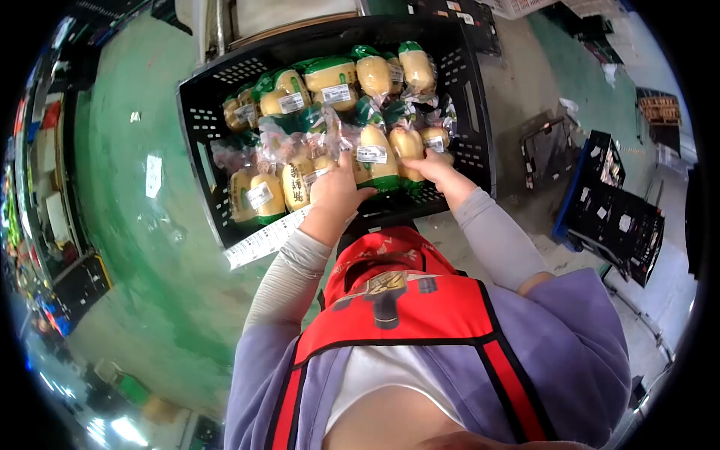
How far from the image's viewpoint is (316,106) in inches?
16.84

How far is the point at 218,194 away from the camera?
0.44 m

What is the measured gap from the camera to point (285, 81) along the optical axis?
431mm

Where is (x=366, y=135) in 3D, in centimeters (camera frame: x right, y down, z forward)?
(3.3, -18.0, 46.3)

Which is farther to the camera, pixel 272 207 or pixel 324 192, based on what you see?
pixel 272 207

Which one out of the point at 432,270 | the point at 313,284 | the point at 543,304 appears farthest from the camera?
the point at 432,270

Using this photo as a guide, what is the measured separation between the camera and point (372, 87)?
442 millimetres

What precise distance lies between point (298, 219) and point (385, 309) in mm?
256

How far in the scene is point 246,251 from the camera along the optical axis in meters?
0.43

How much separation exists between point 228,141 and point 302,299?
1.368ft

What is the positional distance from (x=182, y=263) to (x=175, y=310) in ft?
1.60

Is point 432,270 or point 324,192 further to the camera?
point 432,270

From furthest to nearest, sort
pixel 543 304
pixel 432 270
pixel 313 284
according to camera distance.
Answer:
pixel 432 270, pixel 313 284, pixel 543 304

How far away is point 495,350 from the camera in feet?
0.50

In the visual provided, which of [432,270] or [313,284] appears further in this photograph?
[432,270]

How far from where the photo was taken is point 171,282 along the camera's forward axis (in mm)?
1300

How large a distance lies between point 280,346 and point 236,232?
31.5cm

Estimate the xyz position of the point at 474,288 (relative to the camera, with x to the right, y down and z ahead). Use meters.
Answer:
(0.138, 0.075, 0.225)

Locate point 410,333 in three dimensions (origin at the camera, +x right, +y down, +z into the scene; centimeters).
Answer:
(5.7, 10.6, 19.5)

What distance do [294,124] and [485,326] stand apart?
49.0 cm

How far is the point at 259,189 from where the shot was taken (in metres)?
0.46

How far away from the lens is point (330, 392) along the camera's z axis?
16.3 cm

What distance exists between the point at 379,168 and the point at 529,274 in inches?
13.25
